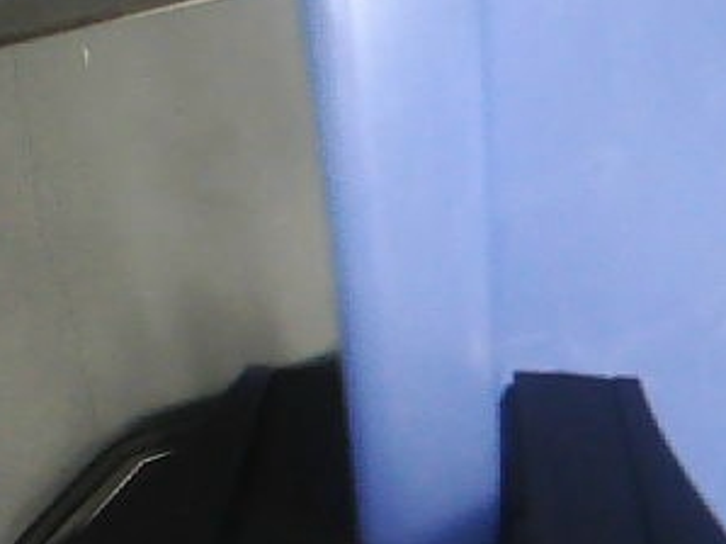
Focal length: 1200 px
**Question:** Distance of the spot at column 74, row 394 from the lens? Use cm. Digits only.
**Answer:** 102.3

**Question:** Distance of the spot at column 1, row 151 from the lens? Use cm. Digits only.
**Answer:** 103.5

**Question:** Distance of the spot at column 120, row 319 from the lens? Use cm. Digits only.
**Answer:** 104.3

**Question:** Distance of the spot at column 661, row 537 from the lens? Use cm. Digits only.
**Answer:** 8.7

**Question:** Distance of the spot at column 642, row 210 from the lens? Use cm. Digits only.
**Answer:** 14.8

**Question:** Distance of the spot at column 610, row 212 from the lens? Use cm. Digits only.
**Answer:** 14.8

